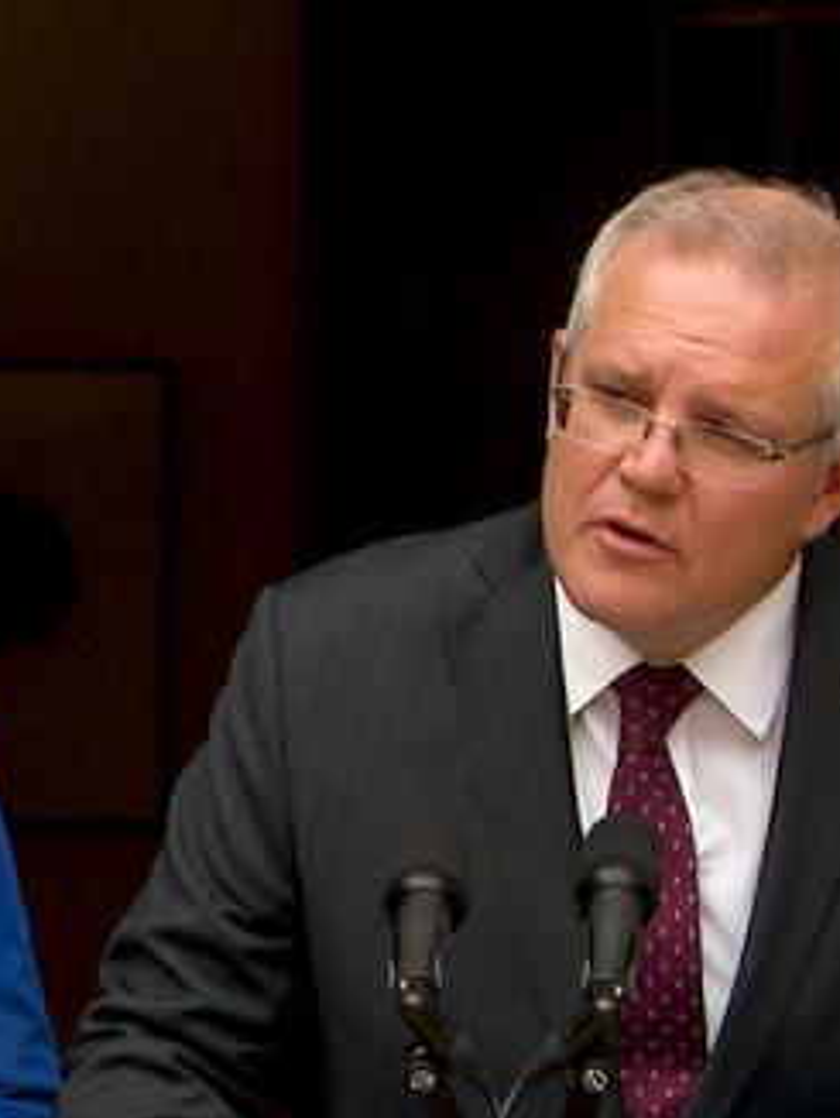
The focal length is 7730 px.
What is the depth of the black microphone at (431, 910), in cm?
506.2
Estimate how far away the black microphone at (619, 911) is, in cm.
505.1
